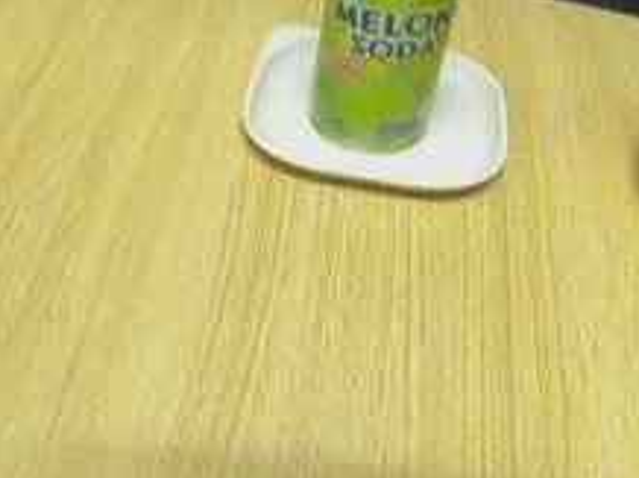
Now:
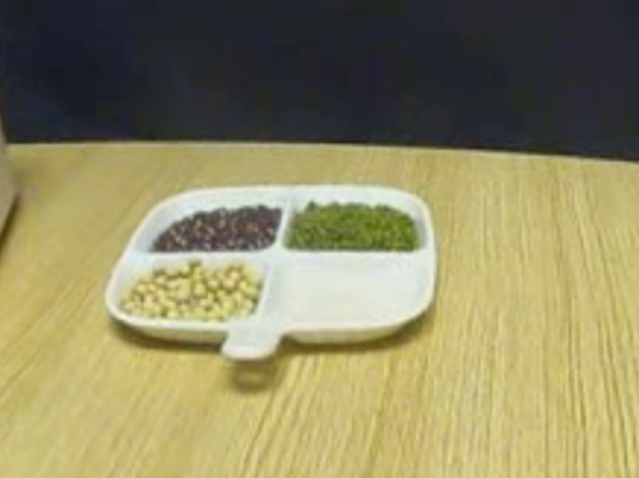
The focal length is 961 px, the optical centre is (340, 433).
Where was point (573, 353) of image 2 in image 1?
out of view
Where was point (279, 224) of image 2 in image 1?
out of view
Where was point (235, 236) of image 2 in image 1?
out of view
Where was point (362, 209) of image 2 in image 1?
out of view
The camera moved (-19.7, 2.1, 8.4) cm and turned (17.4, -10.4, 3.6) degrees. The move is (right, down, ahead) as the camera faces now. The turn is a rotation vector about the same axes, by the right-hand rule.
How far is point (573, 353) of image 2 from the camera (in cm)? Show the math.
Match in image 1: out of view, so can't triangulate
Depth by eye ≈ 41.9 cm
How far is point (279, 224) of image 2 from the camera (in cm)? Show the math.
Match in image 1: out of view, so can't triangulate
Depth by eye ≈ 49.8 cm
